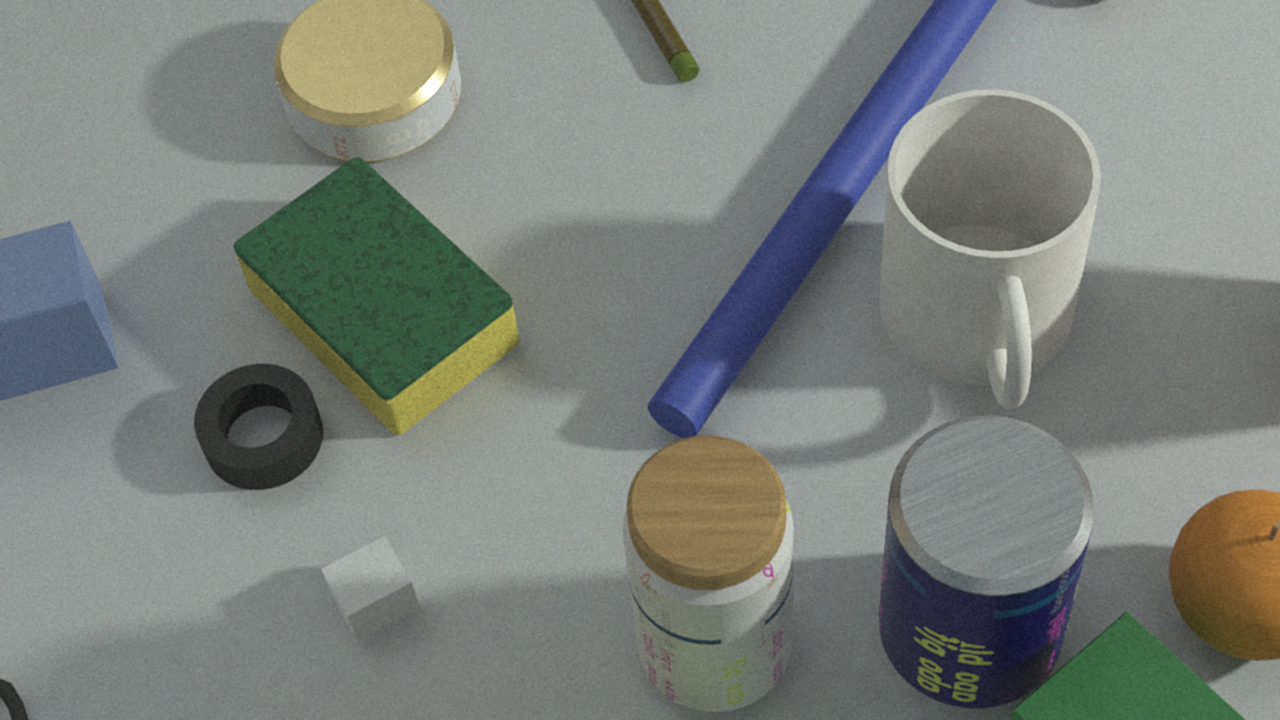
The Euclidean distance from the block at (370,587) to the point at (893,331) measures 25.3 cm.
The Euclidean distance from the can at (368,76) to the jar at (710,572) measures 35.2 cm.
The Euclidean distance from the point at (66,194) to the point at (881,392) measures 39.5 cm.
